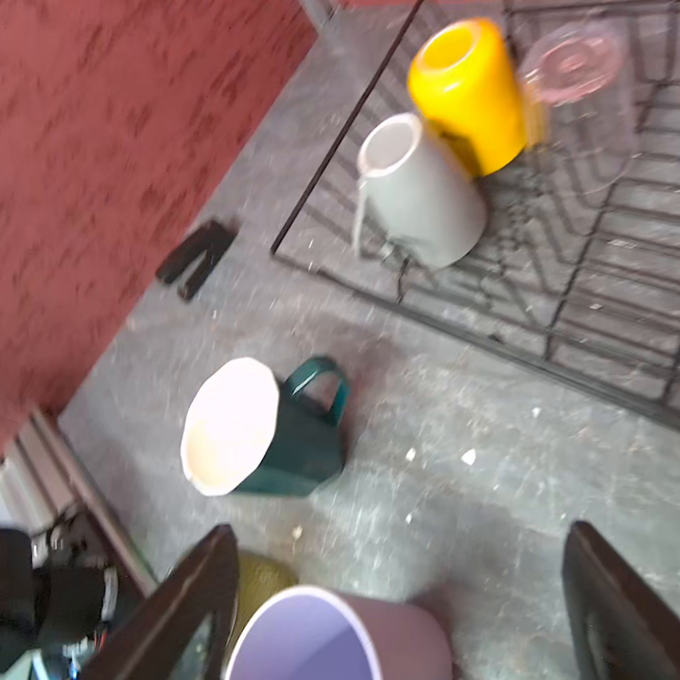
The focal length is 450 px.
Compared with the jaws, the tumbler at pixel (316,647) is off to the left.
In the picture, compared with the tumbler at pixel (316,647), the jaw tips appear higher.
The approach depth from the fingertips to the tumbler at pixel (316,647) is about 8.6 centimetres.
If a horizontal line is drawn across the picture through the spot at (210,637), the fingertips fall above it.
